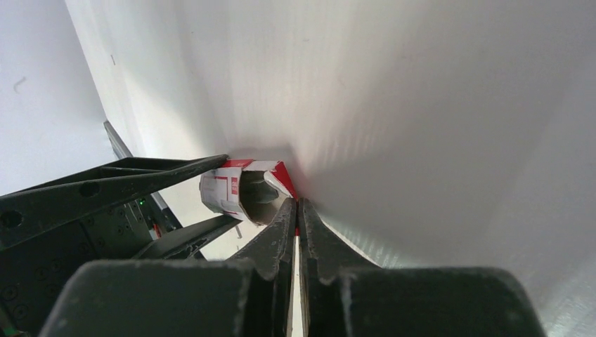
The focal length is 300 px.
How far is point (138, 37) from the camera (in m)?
0.270
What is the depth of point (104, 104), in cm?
61.6
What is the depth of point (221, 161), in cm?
19.5
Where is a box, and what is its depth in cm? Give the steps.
Pixel: (247, 187)
Edge pixels: (246, 220), (249, 159)
Size in the image = √((249 − 246)² + (220 − 159)²) = 61 px
True size ≈ 3.5 cm
Depth = focal length × true size / size in the image = 300 × 3.5 / 61 = 17.2 cm
